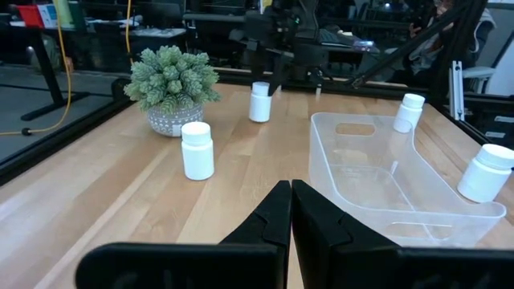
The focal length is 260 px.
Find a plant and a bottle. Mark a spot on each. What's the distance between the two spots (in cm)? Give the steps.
Plant: pixel (173, 77), depth ≈ 39.5 cm
Bottle: pixel (197, 140), depth ≈ 33.2 cm
Offset in the image plane ≈ 11.1 cm
Depth offset = 39.5 − 33.2 = 6.3 cm
Straight-line distance = √(offset in the image plane² + depth offset²) = √(11.1² + 6.3²) = 12.8 cm
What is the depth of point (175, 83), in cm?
39.2
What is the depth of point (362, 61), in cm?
106.5
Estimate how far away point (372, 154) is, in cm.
41.5
